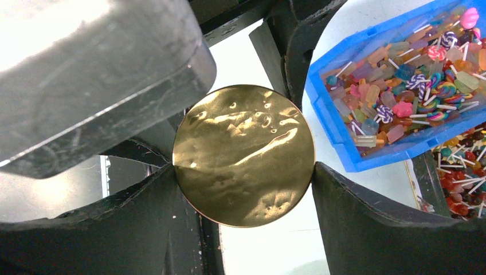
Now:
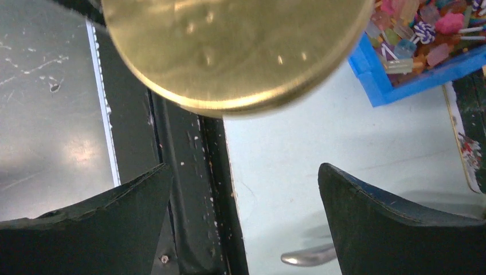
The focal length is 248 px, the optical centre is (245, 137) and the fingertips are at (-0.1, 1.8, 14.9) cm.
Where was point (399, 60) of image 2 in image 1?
[365, 135]
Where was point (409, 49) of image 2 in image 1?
[373, 127]
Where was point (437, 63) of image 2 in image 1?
[395, 140]
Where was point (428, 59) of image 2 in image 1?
[388, 136]
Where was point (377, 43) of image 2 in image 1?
[348, 120]
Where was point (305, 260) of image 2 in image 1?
out of view
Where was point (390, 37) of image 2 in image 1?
[358, 116]
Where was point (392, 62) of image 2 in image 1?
[360, 137]
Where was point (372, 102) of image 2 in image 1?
[345, 168]
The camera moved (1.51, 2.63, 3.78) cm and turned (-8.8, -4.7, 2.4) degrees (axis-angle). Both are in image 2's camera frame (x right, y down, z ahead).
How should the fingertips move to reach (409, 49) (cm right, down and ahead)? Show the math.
In image 1: (373, 127)
Lens distortion: small
With the camera's turn undone = (373, 127) rotated by (8.8, 4.7, -2.4) degrees = (402, 81)
Parallax in y = 81 - 49 = 32 px
Pixels from centre = 81 - 137 = -56 px
Depth = (focal length * move down - pixels from centre * move ahead) / parallax = (248 * 2.63 - (-56) * 3.78) / 32 = (652.24 - (-211.68)) / 32 = 863.92 / 32 = 27.0 cm
Right of the camera ≈ 18.2 cm
Down from the camera ≈ -9.8 cm
Offset = (right, down, depth) - fingertips = (18.2, -9.8, 27.0) - (-0.1, 1.8, 14.9) = (18.3, -11.6, 12.1) cm
Between the fingers? no
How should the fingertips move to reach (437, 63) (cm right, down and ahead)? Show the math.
In image 1: (395, 140)
Lens distortion: small
With the camera's turn undone = (395, 140) rotated by (8.8, 4.7, -2.4) degrees = (426, 94)
Parallax in y = 94 - 63 = 31 px
Pixels from centre = 94 - 137 = -43 px
Depth = (focal length * move down - pixels from centre * move ahead) / parallax = (248 * 2.63 - (-43) * 3.78) / 31 = (652.24 - (-162.54)) / 31 = 814.78 / 31 = 26.3 cm
Right of the camera ≈ 20.8 cm
Down from the camera ≈ -8.0 cm
Offset = (right, down, depth) - fingertips = (20.8, -8.0, 26.3) - (-0.1, 1.8, 14.9) = (20.9, -9.8, 11.4) cm
Between the fingers? no
